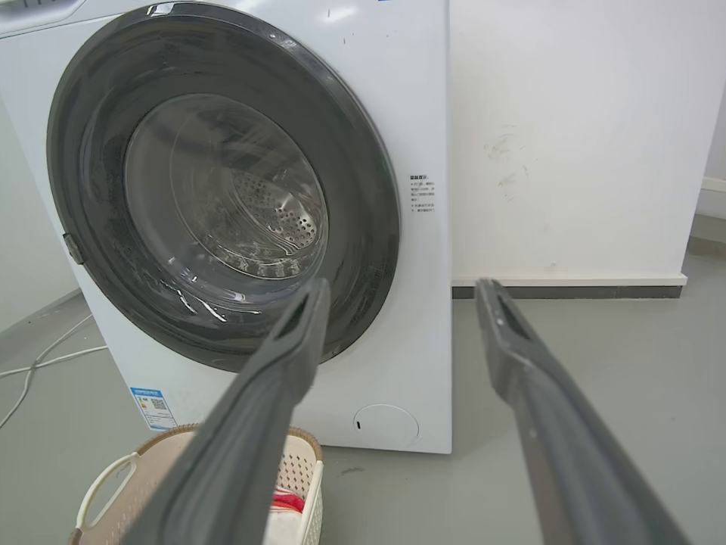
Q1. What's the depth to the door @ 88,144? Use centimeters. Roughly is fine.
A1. 51

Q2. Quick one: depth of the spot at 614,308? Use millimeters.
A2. 1015

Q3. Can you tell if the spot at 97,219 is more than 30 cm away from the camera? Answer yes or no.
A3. yes

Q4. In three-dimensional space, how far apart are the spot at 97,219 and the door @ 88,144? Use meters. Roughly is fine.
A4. 0.11

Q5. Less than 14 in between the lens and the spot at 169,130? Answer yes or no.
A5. no

